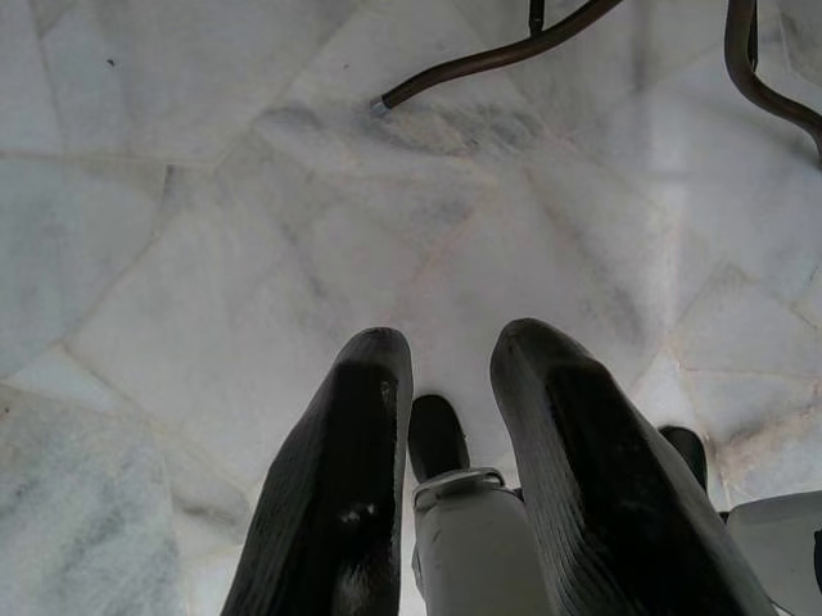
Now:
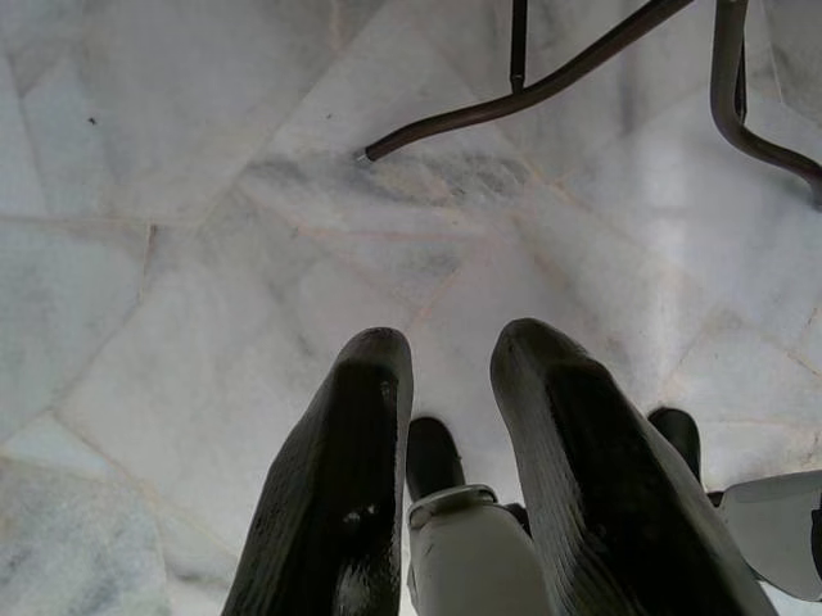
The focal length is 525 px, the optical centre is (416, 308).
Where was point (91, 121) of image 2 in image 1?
[110, 62]
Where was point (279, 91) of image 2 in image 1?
[298, 40]
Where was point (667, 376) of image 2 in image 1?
[672, 326]
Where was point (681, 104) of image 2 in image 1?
[691, 66]
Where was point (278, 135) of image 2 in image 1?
[295, 82]
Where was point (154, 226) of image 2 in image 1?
[170, 167]
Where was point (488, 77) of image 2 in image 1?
[502, 35]
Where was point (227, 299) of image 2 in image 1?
[241, 240]
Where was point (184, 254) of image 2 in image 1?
[199, 195]
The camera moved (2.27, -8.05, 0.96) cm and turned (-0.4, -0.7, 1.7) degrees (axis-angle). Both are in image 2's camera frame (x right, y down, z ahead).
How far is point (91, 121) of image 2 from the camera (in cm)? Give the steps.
In image 1: (110, 62)
Lens distortion: small
With the camera's turn undone = (110, 62) rotated by (0.4, 0.7, -1.7) degrees = (110, 68)
Disparity in y = 68 - 121 = -53 px
Pixels from centre = 68 - 308 = -240 px
Depth = (focal length · move down - pixels from centre · move ahead) / disparity = (525 · (-8.05) - (-240) · 0.96) / (-53) = (-4226.25 - (-230.4)) / (-53) = -3995.85 / (-53) = 75.4 cm
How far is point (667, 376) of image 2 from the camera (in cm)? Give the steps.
In image 1: (672, 326)
Lens distortion: small
With the camera's turn undone = (672, 326) rotated by (0.4, 0.7, -1.7) degrees = (680, 315)
Disparity in y = 315 - 376 = -61 px
Pixels from centre = 315 - 308 = 7 px
Depth = (focal length · move down - pixels from centre · move ahead) / disparity = (525 · (-8.05) - 7 · 0.96) / (-61) = (-4226.25 - 6.72) / (-61) = -4232.97 / (-61) = 69.4 cm
